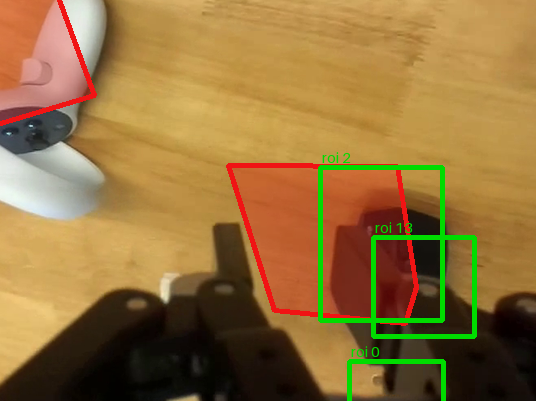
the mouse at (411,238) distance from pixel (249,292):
11.0 inches
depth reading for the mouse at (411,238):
15.5 inches
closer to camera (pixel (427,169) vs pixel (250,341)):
pixel (250,341)
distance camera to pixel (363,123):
15.3 inches
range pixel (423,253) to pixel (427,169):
2.1 inches
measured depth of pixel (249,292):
5.1 inches
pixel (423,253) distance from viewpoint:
15.5 inches
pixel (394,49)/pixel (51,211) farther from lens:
pixel (394,49)
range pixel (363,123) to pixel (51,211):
7.9 inches
